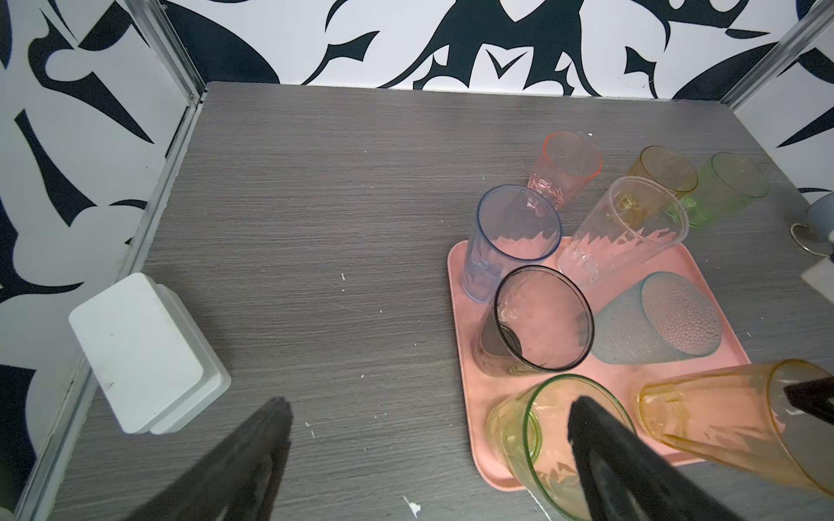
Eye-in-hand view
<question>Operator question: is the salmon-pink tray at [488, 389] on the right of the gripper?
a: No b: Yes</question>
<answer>b</answer>
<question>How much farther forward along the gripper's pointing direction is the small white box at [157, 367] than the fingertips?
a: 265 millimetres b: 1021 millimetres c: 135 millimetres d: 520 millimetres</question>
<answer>c</answer>
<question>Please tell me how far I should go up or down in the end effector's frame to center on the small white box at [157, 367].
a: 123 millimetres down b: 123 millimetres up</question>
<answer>a</answer>
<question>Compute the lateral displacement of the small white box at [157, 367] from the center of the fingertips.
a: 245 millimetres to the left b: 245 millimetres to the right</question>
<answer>a</answer>
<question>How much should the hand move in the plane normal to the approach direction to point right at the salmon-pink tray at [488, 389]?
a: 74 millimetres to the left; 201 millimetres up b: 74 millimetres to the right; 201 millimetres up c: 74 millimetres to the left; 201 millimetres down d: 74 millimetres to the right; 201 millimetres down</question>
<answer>d</answer>
